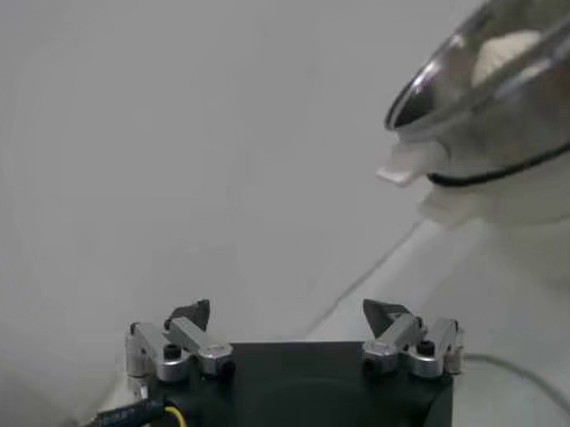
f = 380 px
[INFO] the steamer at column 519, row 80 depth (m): 0.243
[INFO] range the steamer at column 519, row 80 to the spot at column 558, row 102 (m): 0.027
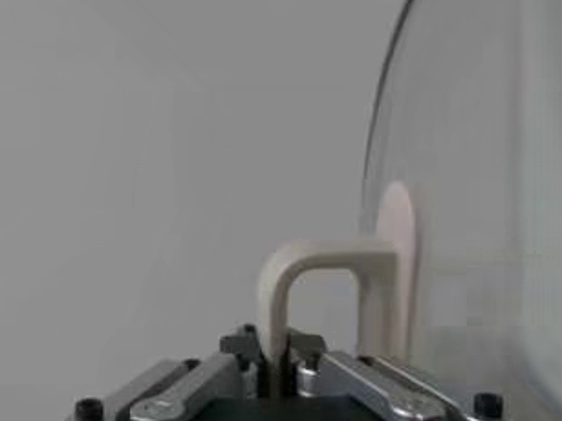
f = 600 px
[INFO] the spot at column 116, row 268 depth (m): 0.627
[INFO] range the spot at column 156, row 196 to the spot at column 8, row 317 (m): 0.214
